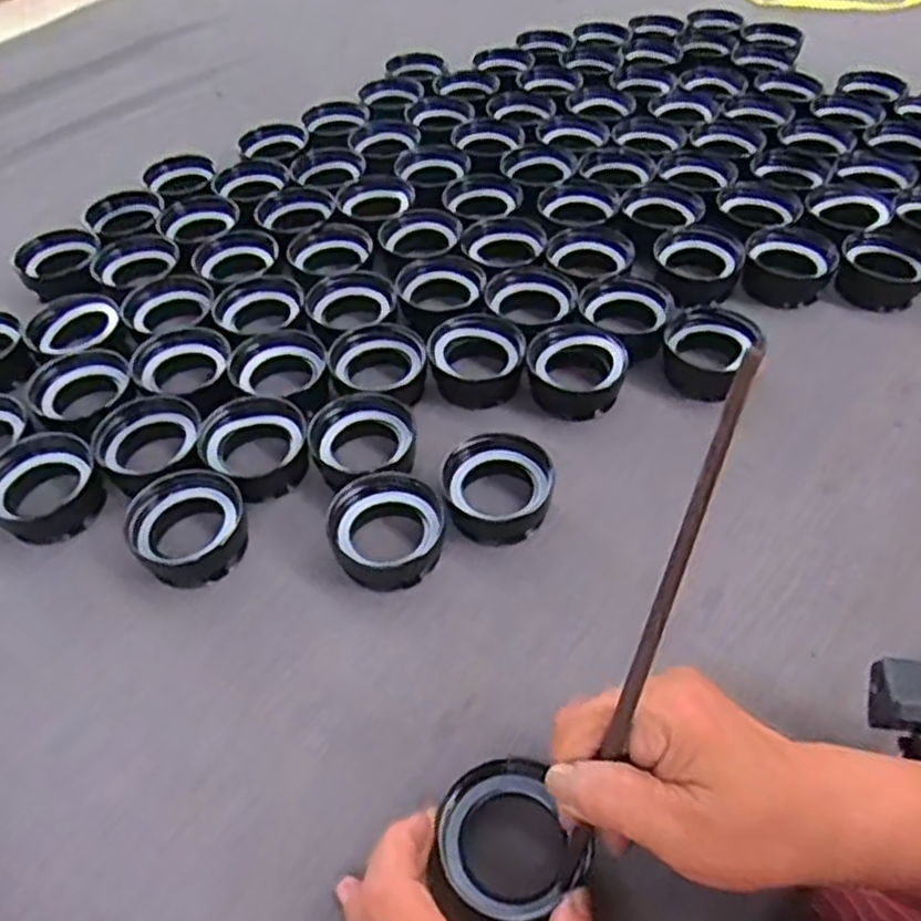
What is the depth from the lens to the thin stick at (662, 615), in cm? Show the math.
Opposite edges: (757, 347), (564, 887)
Real size parallel to the image plane ≈ 21.8 cm
Size in the image = √((757 - 564)² + (887 - 347)²) = 573 px
Focal length ≈ 800 px
Depth = focal length × real size / size in the image = 800 × 21.8 / 573 = 30.4 cm
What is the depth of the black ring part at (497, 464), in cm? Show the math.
Opposite edges: (442, 484), (554, 484)
Real size parallel to the image plane ≈ 7.0 cm
Size in the image = 554 - 442 = 112 px
Depth = focal length × real size / size in the image = 800 × 7.0 / 112 = 50.0 cm
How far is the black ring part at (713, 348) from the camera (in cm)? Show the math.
Opposite edges: (662, 346), (764, 346)
Real size parallel to the image plane ≈ 7.3 cm
Size in the image = 764 - 662 = 102 px
Depth = focal length × real size / size in the image = 800 × 7.3 / 102 = 57.3 cm
